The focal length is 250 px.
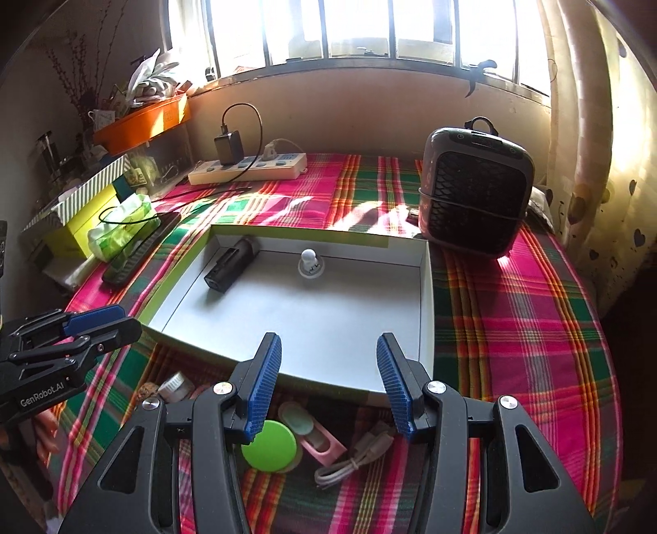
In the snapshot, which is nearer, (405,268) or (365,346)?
(365,346)

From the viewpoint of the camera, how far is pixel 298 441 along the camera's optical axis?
131 mm

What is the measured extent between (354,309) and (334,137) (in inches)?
17.44

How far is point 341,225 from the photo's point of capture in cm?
30.9

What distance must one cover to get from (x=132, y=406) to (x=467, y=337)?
0.306 meters

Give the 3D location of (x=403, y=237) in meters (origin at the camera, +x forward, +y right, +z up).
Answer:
(0.226, 0.071, 0.035)

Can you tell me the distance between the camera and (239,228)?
26.6 centimetres

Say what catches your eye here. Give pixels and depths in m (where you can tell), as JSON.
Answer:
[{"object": "dark heater", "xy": [476, 189], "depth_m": 0.198}, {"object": "green round lid", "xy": [269, 450], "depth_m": 0.117}, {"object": "white cable", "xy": [357, 458]}, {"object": "pink case", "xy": [325, 446], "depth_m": 0.128}, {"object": "small white jar", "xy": [175, 386], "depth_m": 0.148}]

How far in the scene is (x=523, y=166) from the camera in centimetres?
16.2

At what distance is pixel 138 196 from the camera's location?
0.352 m

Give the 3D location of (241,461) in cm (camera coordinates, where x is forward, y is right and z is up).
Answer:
(13.3, -5.9, -12.9)

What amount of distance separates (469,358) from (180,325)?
0.864 feet

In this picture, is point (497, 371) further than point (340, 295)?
No

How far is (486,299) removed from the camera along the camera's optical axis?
213 mm

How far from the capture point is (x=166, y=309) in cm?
21.5

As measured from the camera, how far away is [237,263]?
0.252 metres

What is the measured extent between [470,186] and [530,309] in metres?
0.141

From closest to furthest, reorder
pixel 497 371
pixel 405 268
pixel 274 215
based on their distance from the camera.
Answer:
pixel 497 371
pixel 405 268
pixel 274 215
